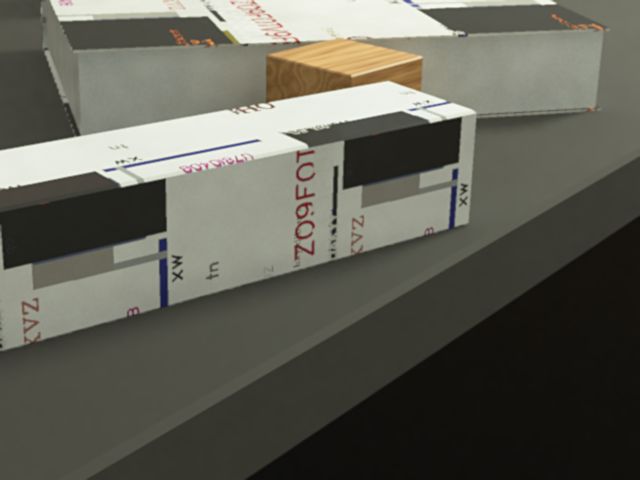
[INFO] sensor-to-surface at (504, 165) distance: 18 inches
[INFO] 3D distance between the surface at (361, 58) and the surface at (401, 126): 3 inches
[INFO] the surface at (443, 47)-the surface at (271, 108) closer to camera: The surface at (271, 108)
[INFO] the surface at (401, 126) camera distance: 15 inches
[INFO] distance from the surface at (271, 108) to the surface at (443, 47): 5 inches
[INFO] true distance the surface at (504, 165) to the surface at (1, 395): 9 inches
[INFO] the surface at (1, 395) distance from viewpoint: 12 inches
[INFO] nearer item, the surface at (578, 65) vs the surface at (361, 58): The surface at (361, 58)
